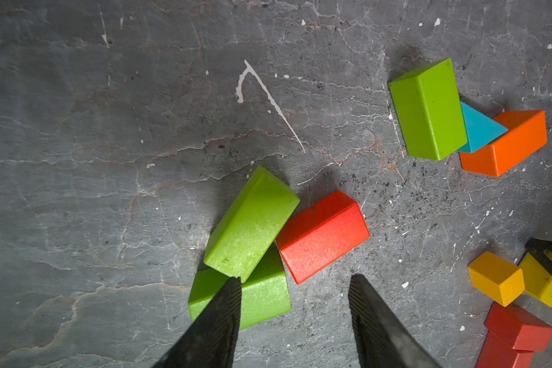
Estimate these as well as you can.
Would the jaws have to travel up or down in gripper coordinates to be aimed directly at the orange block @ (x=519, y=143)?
up
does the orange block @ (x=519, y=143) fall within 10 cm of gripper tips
No.
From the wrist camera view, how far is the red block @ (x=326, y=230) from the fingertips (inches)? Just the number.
2.0
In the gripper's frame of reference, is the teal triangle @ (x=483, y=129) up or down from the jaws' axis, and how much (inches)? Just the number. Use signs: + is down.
-1.7
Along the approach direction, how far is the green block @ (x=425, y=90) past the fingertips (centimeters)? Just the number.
8.5
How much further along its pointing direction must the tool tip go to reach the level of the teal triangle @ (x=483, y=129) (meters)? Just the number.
0.093
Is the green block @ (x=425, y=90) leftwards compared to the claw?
No.
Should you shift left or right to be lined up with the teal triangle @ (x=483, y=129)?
right
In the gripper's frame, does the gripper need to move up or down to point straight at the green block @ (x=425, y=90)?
up
